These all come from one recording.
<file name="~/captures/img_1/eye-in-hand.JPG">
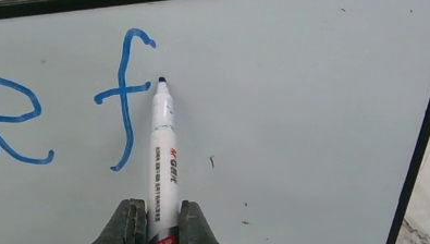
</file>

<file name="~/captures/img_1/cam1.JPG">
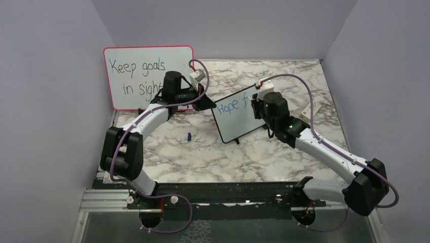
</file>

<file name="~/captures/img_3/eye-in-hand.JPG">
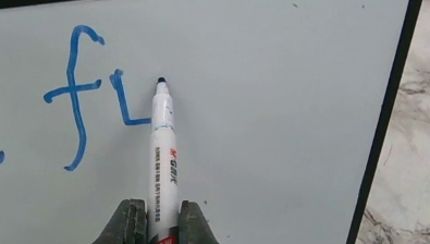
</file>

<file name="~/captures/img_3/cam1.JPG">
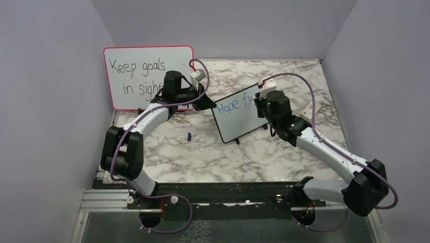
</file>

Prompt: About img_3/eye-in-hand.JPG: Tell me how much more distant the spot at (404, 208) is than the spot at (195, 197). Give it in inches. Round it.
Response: 5 in.

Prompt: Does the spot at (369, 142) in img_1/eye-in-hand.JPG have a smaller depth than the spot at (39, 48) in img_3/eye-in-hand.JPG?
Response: No.

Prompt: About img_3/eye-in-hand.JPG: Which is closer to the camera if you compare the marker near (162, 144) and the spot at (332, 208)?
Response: The marker near (162, 144).

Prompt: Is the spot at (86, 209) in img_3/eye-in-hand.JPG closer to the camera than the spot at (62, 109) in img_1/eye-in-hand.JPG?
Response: No.

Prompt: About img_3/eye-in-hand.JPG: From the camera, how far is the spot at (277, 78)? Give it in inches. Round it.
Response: 8 in.

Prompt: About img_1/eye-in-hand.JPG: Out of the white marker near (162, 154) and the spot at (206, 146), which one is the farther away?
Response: The spot at (206, 146).

